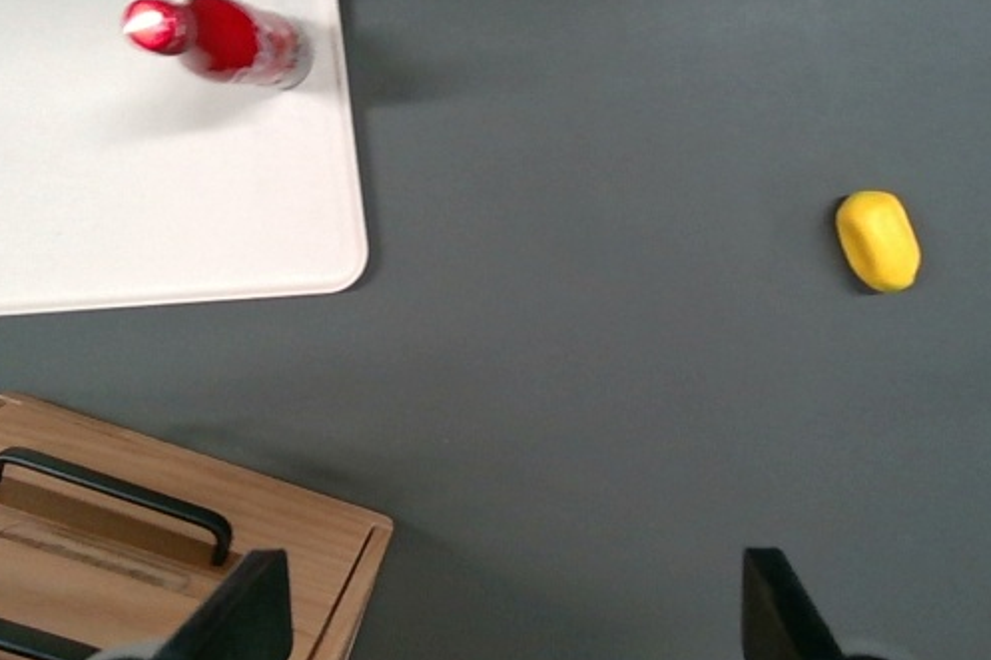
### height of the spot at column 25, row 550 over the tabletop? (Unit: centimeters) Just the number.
17.1

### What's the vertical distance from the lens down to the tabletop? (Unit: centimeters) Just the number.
59.6

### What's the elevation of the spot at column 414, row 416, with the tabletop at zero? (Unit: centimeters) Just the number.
0.0

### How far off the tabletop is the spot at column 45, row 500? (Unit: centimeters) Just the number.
12.6

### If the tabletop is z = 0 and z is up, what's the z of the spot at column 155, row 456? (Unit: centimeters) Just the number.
2.8

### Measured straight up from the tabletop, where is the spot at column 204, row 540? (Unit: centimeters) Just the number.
12.1

